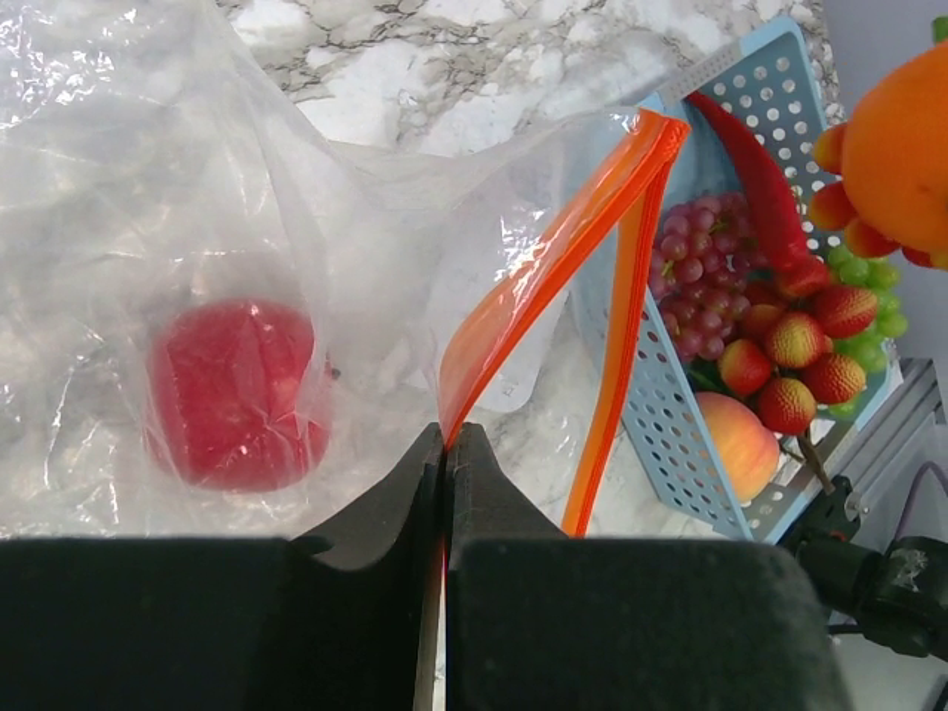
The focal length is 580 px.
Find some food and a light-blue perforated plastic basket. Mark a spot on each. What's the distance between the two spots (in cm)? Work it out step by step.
Food: pixel (748, 451), depth ≈ 38.6 cm
Light-blue perforated plastic basket: pixel (762, 74), depth ≈ 39.7 cm
Difference in the image plane ≈ 25.9 cm
Depth difference = 39.7 - 38.6 = 1.1 cm
Total distance = √(difference in the image plane² + depth difference²) = √(25.9² + 1.1²) = 25.9 cm
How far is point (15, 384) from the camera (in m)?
0.24
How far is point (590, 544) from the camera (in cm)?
3.4
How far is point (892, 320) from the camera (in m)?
0.41
